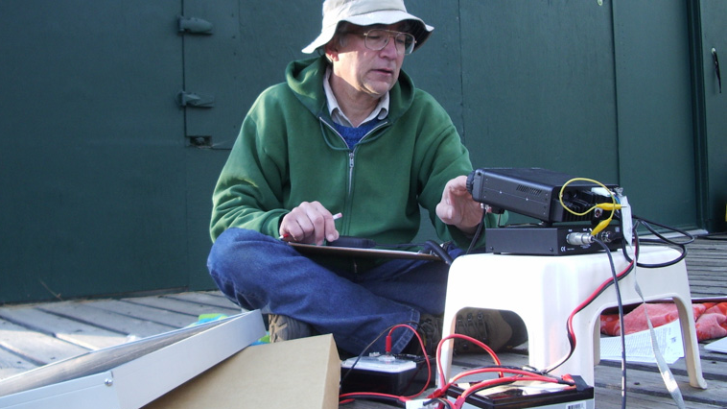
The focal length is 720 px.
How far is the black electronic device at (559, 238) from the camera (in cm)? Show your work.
Endpoints: (485, 241), (622, 237)
Physical span ≈ 23.2 cm
Span in pixels = sqrt((622 - 485)^2 + (241 - 237)^2) = 137 px
Distance from the camera = focal length * physical span / span in pixels = 720 * 23.2 / 137 = 121.9 cm
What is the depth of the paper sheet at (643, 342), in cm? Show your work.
Endpoints: (600, 359), (682, 339)
Physical span ≈ 19.2 cm
Span in pixels = sqrt((682 - 600)^2 + (359 - 339)^2) = 84 px
Distance from the camera = focal length * physical span / span in pixels = 720 * 19.2 / 84 = 164.6 cm
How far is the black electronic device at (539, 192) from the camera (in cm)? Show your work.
Endpoints: (466, 183), (608, 214)
Physical span ≈ 24.6 cm
Span in pixels = sqrt((608 - 466)^2 + (214 - 183)^2) = 145 px
Distance from the camera = focal length * physical span / span in pixels = 720 * 24.6 / 145 = 122.2 cm
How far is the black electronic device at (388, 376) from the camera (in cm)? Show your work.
Endpoints: (340, 372), (426, 376)
Physical span ≈ 15.9 cm
Span in pixels = sqrt((426 - 340)^2 + (376 - 372)^2) = 86 px
Distance from the camera = focal length * physical span / span in pixels = 720 * 15.9 / 86 = 133.1 cm
